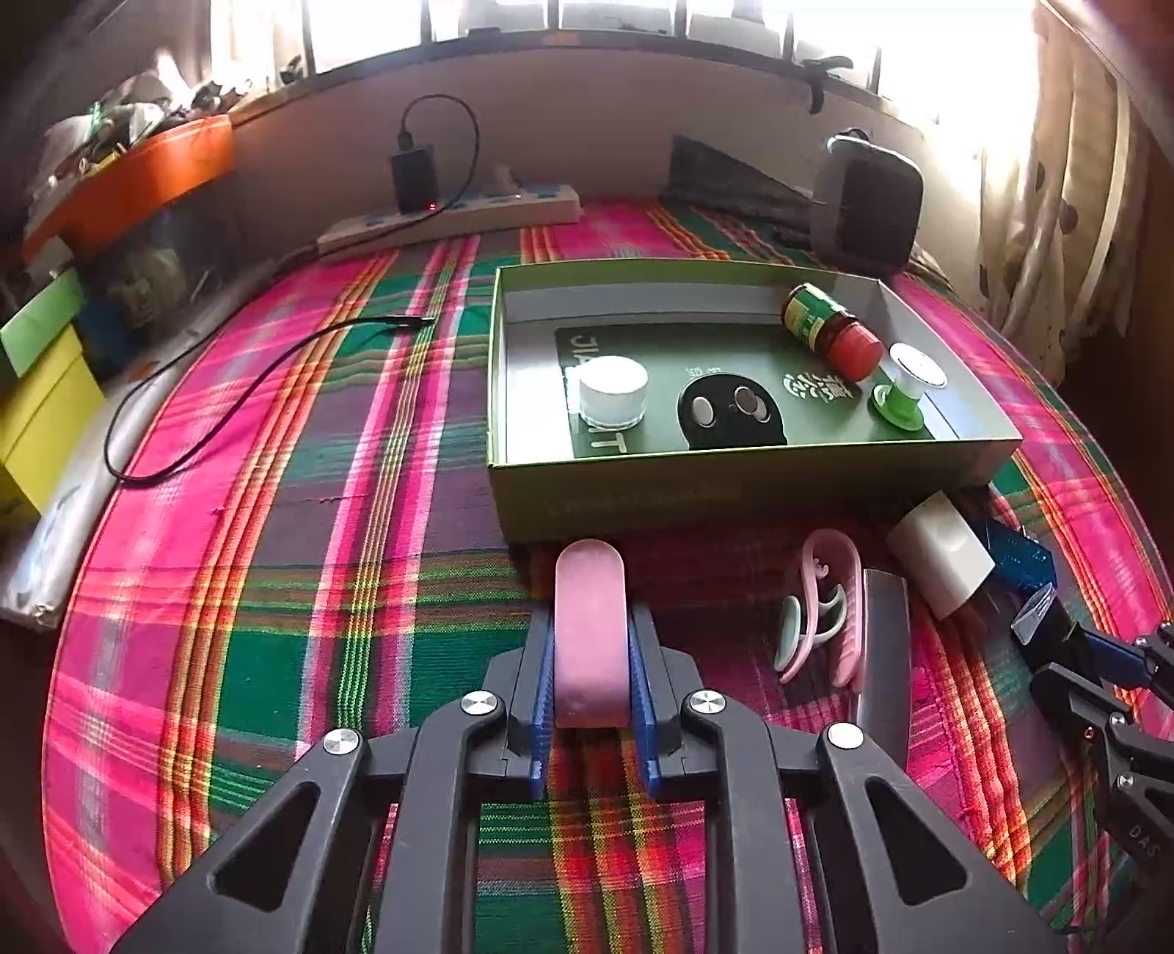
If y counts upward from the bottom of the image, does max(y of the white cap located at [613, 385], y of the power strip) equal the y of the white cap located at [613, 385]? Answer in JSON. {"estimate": "no"}
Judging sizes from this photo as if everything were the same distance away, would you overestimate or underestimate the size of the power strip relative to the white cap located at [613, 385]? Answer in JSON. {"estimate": "underestimate"}
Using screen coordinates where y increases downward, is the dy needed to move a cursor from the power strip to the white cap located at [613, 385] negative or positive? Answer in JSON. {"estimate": "positive"}
